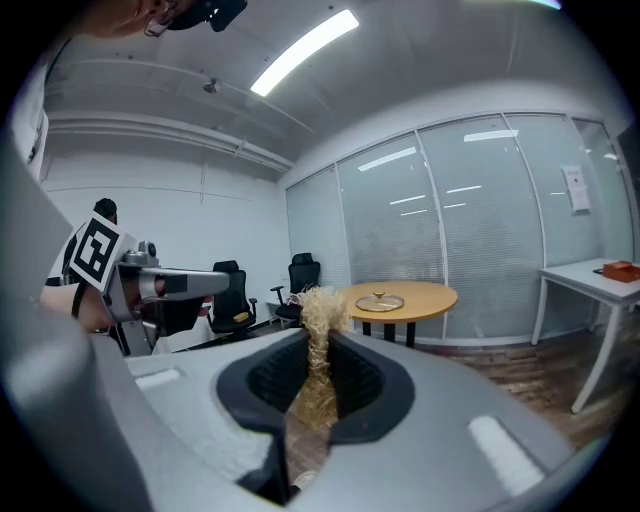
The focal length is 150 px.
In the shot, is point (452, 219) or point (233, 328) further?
point (233, 328)

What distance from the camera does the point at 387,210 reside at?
1.63 metres

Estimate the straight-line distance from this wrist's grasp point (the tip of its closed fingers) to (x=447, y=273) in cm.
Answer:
171.0

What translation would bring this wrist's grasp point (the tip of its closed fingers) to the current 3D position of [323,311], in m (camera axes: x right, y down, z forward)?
(0.009, -0.011, -0.001)

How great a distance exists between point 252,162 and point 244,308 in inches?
100.72

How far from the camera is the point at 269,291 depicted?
96.61 inches

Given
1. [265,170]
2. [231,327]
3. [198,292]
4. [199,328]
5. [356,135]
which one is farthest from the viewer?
[265,170]

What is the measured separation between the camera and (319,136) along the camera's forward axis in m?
2.17

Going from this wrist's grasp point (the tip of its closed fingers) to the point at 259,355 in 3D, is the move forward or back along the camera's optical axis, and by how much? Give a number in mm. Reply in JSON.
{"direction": "back", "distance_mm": 41}

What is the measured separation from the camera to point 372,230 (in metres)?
1.76

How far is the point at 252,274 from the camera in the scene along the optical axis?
2.28m

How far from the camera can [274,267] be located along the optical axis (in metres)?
2.58

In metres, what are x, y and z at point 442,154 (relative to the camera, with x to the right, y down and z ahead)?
(1.290, -1.064, 1.171)

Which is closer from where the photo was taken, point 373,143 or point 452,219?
point 452,219

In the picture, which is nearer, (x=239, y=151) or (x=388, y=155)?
(x=388, y=155)

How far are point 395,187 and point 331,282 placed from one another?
1.51 m

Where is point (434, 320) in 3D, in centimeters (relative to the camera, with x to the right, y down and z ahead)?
(122.3, 71.5, 133.1)

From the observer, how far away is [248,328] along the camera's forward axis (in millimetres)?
2138

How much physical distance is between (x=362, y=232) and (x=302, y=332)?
1859mm

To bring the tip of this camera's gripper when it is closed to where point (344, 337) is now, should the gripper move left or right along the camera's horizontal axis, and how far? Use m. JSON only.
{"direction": "right", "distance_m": 0.023}

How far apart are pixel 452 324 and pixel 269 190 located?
3.41 metres

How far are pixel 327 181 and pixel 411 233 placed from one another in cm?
139.5

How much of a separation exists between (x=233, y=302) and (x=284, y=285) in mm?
1006

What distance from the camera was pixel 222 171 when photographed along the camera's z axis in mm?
2035

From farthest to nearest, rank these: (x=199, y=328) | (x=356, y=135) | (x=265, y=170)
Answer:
(x=265, y=170)
(x=356, y=135)
(x=199, y=328)

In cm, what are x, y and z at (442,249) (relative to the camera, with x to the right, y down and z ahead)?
(121.8, -4.9, 128.0)

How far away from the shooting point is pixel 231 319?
5.143 ft
